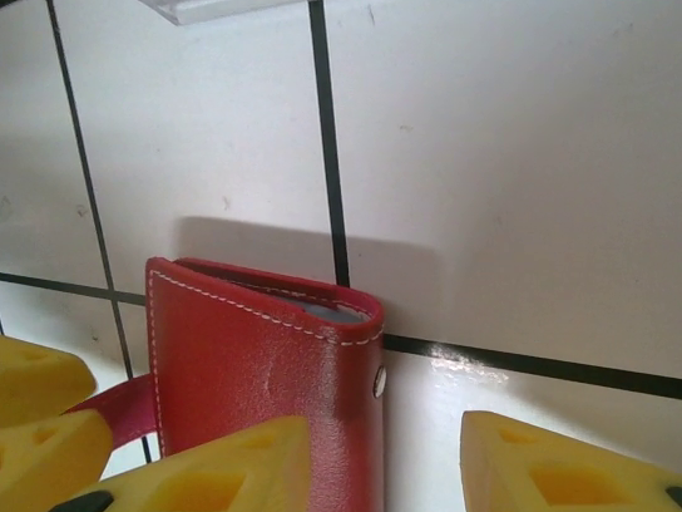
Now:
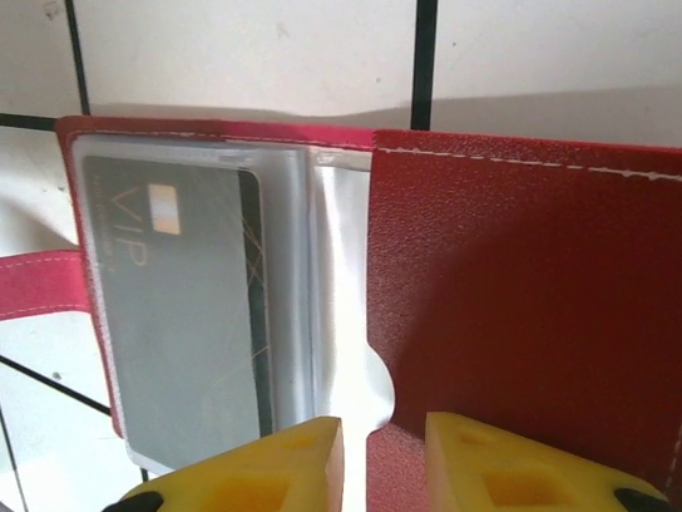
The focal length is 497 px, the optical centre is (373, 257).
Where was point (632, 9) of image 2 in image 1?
[469, 239]
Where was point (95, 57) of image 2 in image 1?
[114, 244]
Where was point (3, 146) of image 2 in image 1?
[50, 303]
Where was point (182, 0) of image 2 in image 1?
[171, 211]
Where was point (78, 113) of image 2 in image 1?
[104, 284]
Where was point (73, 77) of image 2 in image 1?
[99, 257]
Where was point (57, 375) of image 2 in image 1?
hidden
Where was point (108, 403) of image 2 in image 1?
out of view
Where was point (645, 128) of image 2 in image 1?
[493, 320]
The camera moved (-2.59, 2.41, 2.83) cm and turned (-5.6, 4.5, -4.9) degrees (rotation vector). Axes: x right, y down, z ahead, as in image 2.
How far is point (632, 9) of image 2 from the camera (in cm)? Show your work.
Match in image 1: (469, 239)
Lens distortion: small
Without the rotation = (469, 239) rotated by (5.6, -4.5, 4.9) degrees = (433, 197)
Disparity in x = 433 - 632 = -199 px
Pixels from centre = 433 - 373 = 60 px
Depth = (focal length * move right - pixels from centre * move ahead) / disparity = (497 * (-2.59) - 60 * 2.83) / (-199) = (-1287.23 - 169.8) / (-199) = -1457.03 / (-199) = 7.3 cm
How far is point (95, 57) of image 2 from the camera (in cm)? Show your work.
Match in image 1: (114, 244)
Lens distortion: small
Without the rotation = (114, 244) rotated by (5.6, -4.5, 4.9) degrees = (64, 168)
Disparity in y = 168 - 57 = 111 px
Pixels from centre = 168 - 257 = -89 px
Depth = (focal length * move down - pixels from centre * move ahead) / disparity = (497 * 2.41 - (-89) * 2.83) / 111 = (1197.77 - (-251.87)) / 111 = 1449.64 / 111 = 13.1 cm
